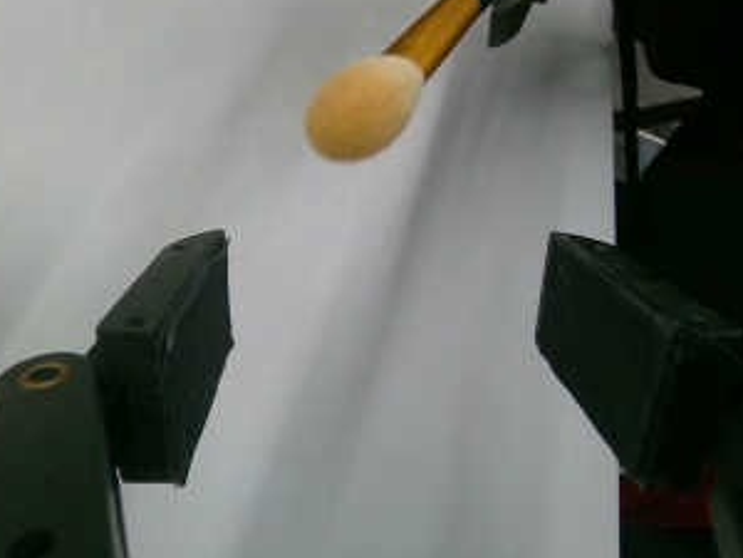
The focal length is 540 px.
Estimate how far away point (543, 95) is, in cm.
34.5
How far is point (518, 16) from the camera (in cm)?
18.8
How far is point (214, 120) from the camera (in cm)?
27.4
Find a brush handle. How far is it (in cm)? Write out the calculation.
Pixel: (429, 40)
Endpoints: (439, 3), (467, 31)
Size in pixels = sqrt((467 - 439)^2 + (31 - 3)^2) = 40 px
Real size ≈ 1.2 cm
Depth = focal length * real size / size in pixels = 540 * 1.2 / 40 = 16.2 cm
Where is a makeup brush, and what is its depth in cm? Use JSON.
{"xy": [365, 97], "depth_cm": 12.9}
